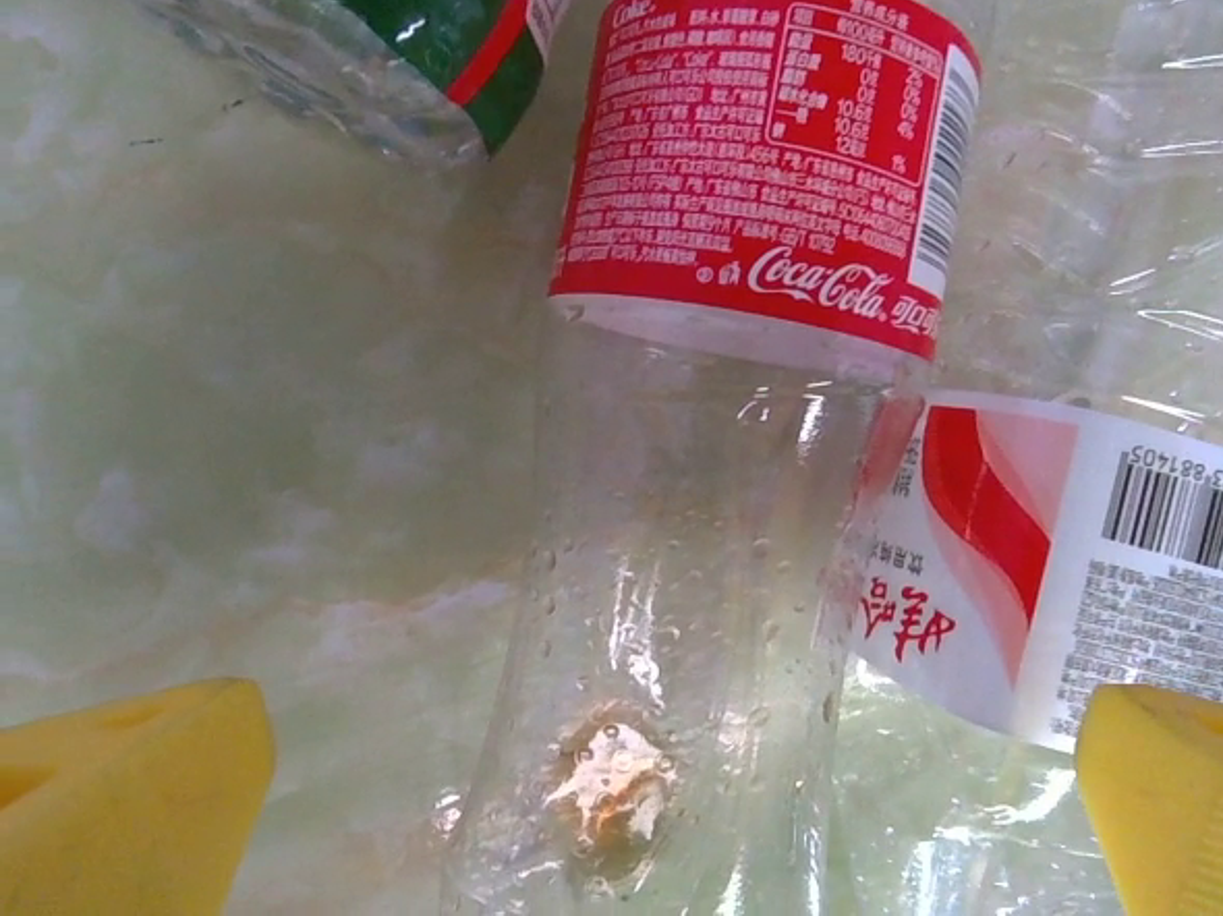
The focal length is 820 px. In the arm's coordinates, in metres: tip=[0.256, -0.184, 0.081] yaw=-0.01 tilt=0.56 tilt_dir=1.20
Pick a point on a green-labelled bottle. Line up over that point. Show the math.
Green-labelled bottle: pixel (394, 5)
Spot straight below the gripper: (600, 571)
Offset right in the picture ≈ -0.033 m
Offset up in the picture ≈ 0.080 m
Picture right, in the arm's axes = (cos(yaw), sin(yaw)) = (cos(-0.01), sin(-0.01)) = (1.000, -0.010)
Picture up, in the arm's axes = (-sin(yaw), cos(yaw)) = (0.010, 1.000)
Move = offset right × picture right + offset up × picture up = -0.033 × (1.000, -0.010) + 0.080 × (0.010, 1.000) = (-0.032, 0.080) m
Target = tip + move = (0.256, -0.184) + (-0.032, 0.080) = (0.224, -0.104) m
Distance to move = √((-0.032)² + 0.080²) = 0.086 m
Lined up already (within 0.02 m)? 0.086 ≥ 0.02, so no
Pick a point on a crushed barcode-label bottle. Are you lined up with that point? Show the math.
Crushed barcode-label bottle: pixel (1081, 564)
Spot straight below the gripper: (600, 571)
Offset right in the picture ≈ 0.061 m
Offset up in the picture ≈ 0.010 m
Picture right, in the arm's axes = (cos(yaw), sin(yaw)) = (cos(-0.01), sin(-0.01)) = (1.000, -0.010)
Picture up, in the arm's axes = (-sin(yaw), cos(yaw)) = (0.010, 1.000)
Move = offset right × picture right + offset up × picture up = 0.061 × (1.000, -0.010) + 0.010 × (0.010, 1.000) = (0.061, 0.009) m
Target = tip + move = (0.256, -0.184) + (0.061, 0.009) = (0.317, -0.175) m
Distance to move = √(0.061² + 0.009²) = 0.062 m
Lined up (within 0.02 m)? 0.062 ≥ 0.02, so no
